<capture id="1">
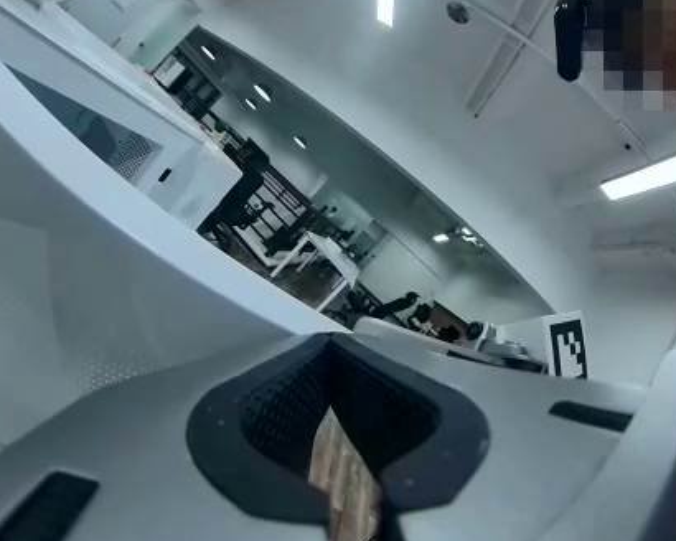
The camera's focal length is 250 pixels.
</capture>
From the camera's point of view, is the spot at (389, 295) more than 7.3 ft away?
Yes.
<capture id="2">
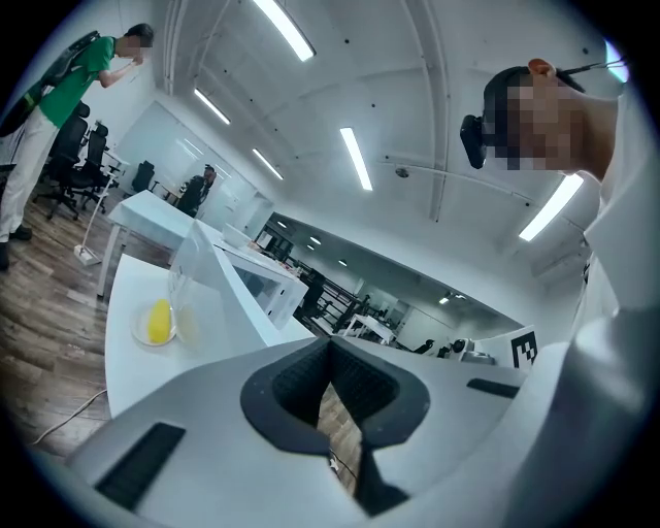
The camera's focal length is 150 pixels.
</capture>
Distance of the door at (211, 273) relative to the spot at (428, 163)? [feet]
10.7 ft.
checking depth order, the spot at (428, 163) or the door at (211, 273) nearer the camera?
The door at (211, 273).
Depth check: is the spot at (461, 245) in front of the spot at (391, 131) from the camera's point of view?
No.
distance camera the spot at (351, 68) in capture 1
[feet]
9.2 ft.
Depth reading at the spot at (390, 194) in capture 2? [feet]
11.3 ft.
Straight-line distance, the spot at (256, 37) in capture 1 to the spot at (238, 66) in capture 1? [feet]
3.8 ft.
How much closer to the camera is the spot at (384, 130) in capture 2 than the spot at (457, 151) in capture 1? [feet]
2.2 ft.
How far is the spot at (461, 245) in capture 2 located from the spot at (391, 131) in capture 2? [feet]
8.7 ft.
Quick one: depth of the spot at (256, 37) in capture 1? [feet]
9.6 ft.
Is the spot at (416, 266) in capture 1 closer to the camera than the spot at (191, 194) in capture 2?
No.
